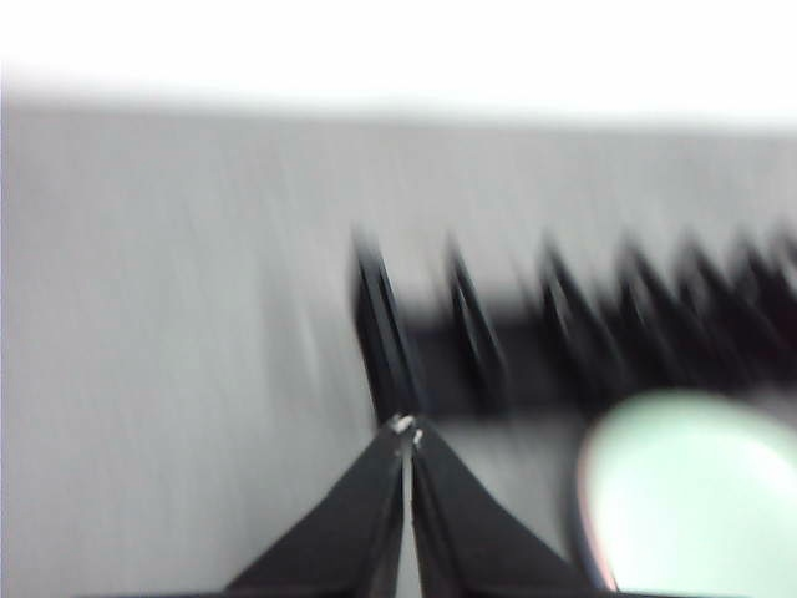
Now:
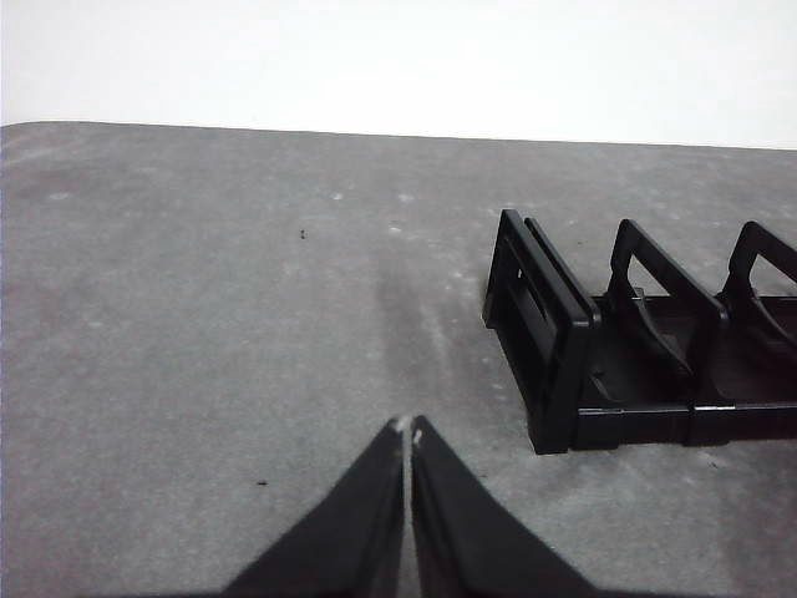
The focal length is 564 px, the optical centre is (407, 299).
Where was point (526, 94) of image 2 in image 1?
[410, 68]
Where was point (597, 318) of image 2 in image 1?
[410, 361]
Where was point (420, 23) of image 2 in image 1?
out of view
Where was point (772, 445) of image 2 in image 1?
[543, 426]
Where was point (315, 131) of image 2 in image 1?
[206, 98]
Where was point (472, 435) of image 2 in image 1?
[327, 433]
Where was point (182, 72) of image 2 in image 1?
[63, 41]
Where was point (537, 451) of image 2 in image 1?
hidden
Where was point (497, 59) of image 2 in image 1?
[381, 35]
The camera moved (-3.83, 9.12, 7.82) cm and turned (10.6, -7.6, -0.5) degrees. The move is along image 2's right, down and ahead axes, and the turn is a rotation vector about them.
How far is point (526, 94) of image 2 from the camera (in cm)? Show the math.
In image 1: (410, 68)
Lens distortion: small
Corrected for the turn = (410, 68) rotated by (-10.6, 7.6, 0.5) degrees = (485, 181)
Disparity in y = 181 − 94 = 87 px
Pixels from centre = 181 − 299 = -118 px
Depth = (focal length × move down − pixels from centre × move ahead) / disparity = (564 × 9.12 − (-118) × 7.82) / 87 = (5143.68 − (-922.76)) / 87 = 6066.44 / 87 = 69.7 cm
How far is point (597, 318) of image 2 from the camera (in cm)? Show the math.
In image 1: (410, 361)
Lens distortion: small
Corrected for the turn = (410, 361) rotated by (-10.6, 7.6, 0.5) degrees = (486, 472)
Disparity in y = 472 − 318 = 154 px
Pixels from centre = 472 − 299 = 173 px
Depth = (focal length × move down − pixels from centre × move ahead) / disparity = (564 × 9.12 − 173 × 7.82) / 154 = (5143.68 − 1352.86) / 154 = 3790.82 / 154 = 24.6 cm
